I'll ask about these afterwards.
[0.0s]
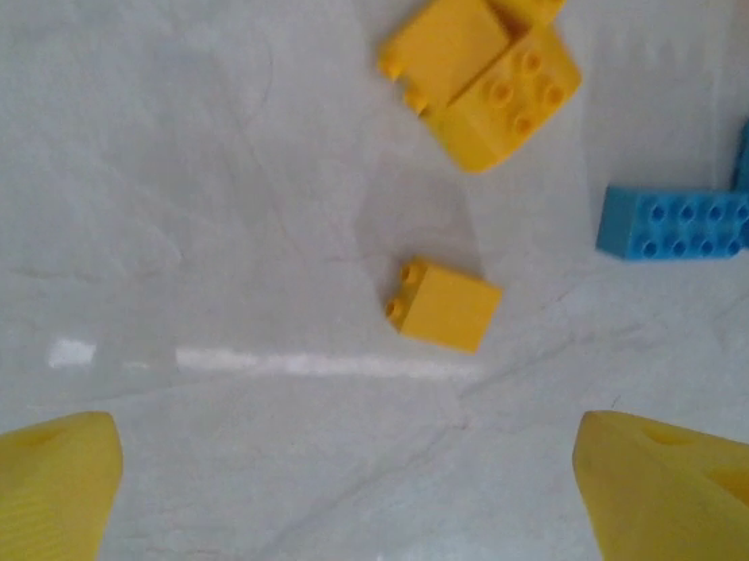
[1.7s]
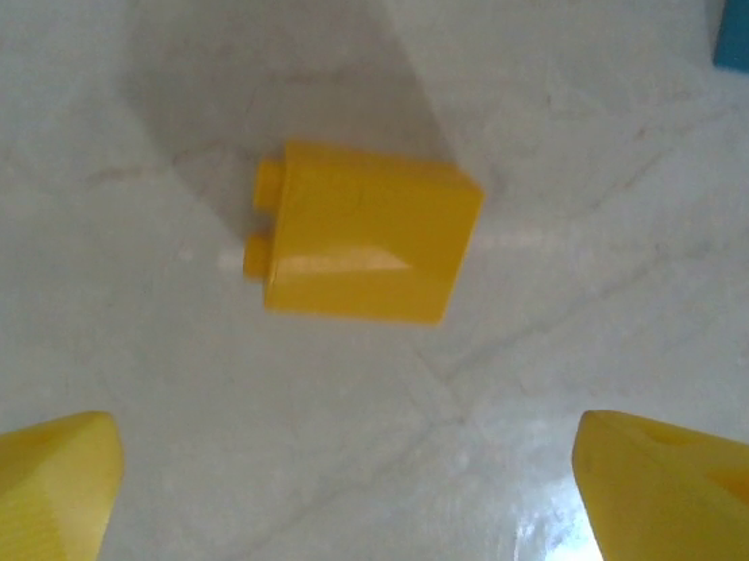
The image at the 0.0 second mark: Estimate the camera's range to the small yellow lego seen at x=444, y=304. 22.0 cm
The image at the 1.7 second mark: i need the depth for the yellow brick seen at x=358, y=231 10.1 cm
